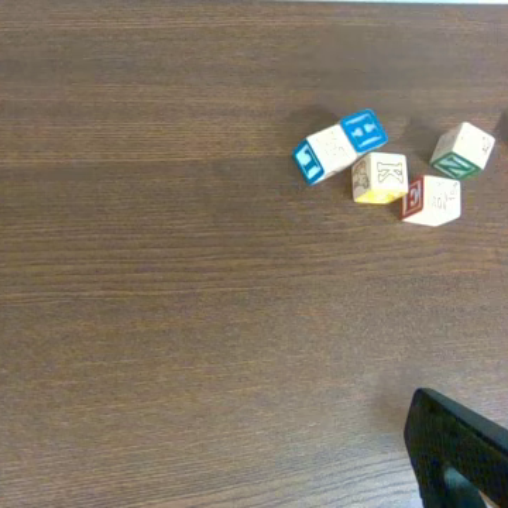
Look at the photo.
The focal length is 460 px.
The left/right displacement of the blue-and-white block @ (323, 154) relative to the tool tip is 4.1 inches right.
